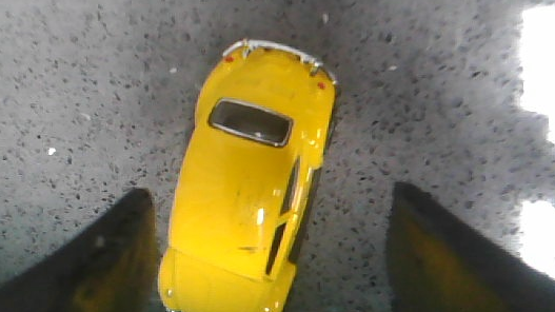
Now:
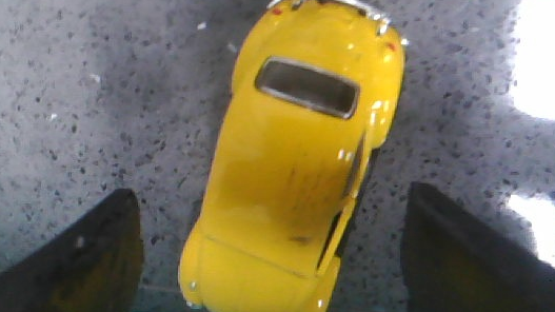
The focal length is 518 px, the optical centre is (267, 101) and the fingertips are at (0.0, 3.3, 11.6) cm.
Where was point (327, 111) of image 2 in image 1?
[265, 141]
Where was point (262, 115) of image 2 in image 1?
[214, 146]
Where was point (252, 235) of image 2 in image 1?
[210, 244]
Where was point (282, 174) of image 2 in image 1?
[230, 195]
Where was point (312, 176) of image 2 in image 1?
[254, 195]
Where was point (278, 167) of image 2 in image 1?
[227, 189]
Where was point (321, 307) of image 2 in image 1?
[278, 308]
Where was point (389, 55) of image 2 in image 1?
[319, 92]
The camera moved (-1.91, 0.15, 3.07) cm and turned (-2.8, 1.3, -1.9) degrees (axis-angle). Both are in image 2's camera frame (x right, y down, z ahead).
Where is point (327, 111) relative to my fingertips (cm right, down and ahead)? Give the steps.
Match in image 1: (265, 141)
Lens distortion: small
Corrected for the turn = (265, 141) rotated by (2.8, -1.3, 1.9) degrees = (252, 115)
Shift in x = 252 - 327 = -75 px
Pixels from centre = 252 - 267 = -15 px
Depth = (focal length × move right - pixels from centre × move ahead) / shift = (518 × (-1.91) - (-15) × 3.07) / (-75) = (-989.38 - (-46.05)) / (-75) = -943.33 / (-75) = 12.6 cm
Right of the camera = (x - centre x) × depth / focal length = (327 - 267) × 12.6 / 518 = 1.5 cm
Down from the camera = (y - centre y) × depth / focal length = (111 - 101) × 12.6 / 518 = 0.2 cm
Offset = (right, down, depth) - fingertips = (1.5, 0.2, 12.6) - (0.0, 3.3, 11.6) = (1.5, -3.1, 1.0) cm
Between the fingers? no
